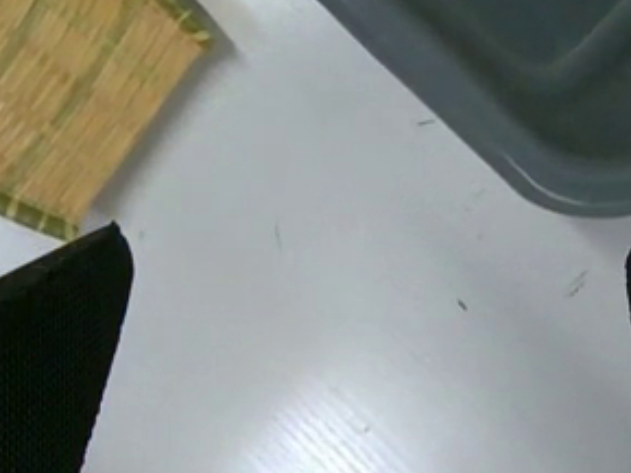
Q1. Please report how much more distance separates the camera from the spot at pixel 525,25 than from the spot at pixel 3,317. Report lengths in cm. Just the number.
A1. 30.7

